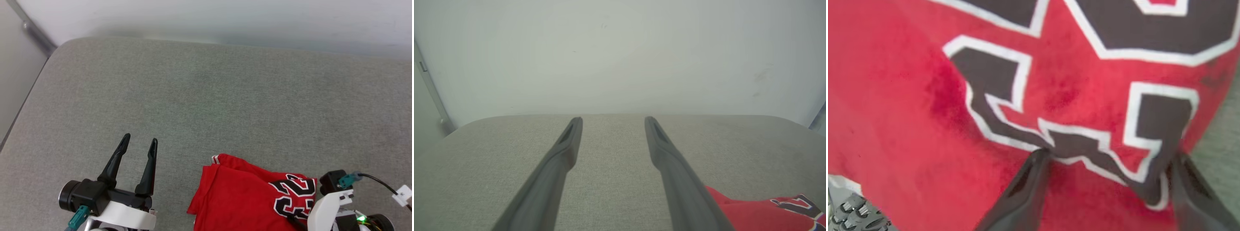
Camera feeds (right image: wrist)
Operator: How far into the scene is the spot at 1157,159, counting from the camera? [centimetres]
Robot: 7.8
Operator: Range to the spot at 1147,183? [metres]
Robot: 0.084
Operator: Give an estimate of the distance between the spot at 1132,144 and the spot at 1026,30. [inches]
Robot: 1.7
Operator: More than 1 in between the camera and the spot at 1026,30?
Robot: Yes
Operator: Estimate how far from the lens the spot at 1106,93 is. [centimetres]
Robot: 7.6
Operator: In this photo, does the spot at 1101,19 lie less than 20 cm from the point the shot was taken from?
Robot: Yes
